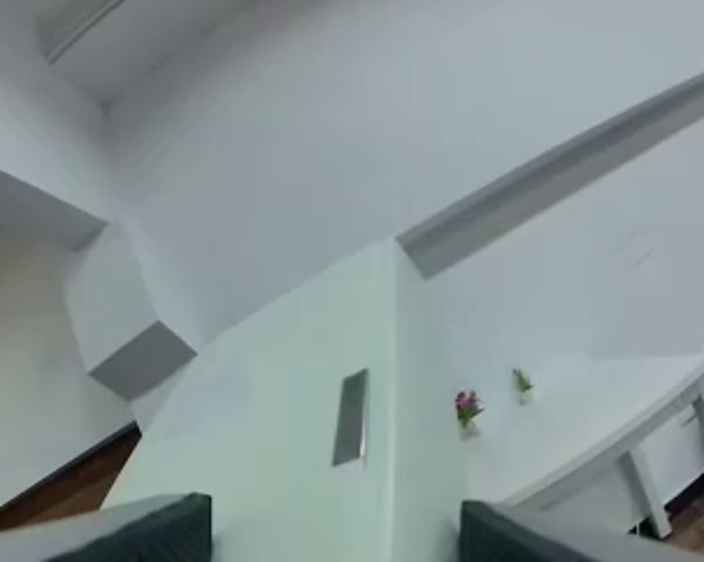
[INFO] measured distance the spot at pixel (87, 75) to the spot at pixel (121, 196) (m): 0.9
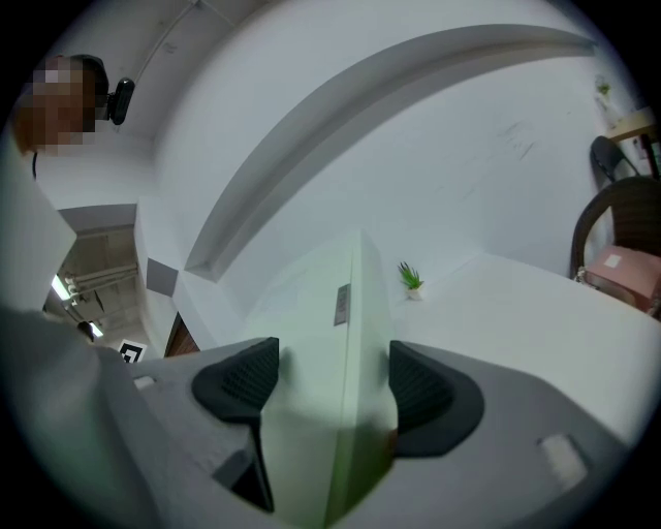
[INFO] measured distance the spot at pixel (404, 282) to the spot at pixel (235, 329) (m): 1.0
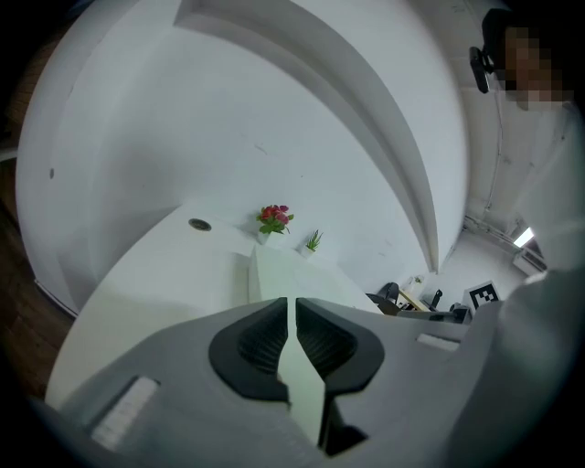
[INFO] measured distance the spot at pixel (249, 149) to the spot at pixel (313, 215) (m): 0.4
